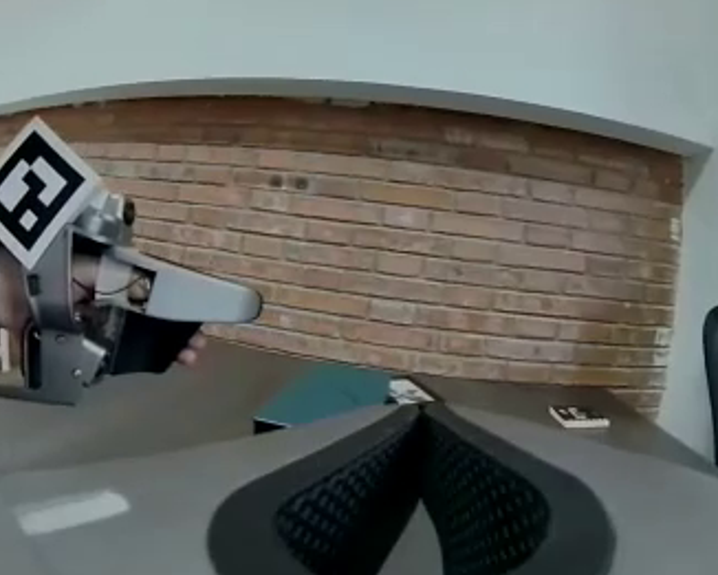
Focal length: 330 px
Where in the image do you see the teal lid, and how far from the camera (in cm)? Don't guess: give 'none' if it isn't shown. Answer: (327, 388), 53.8 cm
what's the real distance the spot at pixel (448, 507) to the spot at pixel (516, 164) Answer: Approximately 83.7 cm.
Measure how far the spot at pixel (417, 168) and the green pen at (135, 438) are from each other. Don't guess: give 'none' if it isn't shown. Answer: none
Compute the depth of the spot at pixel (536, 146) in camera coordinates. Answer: Approximately 72.5 cm.
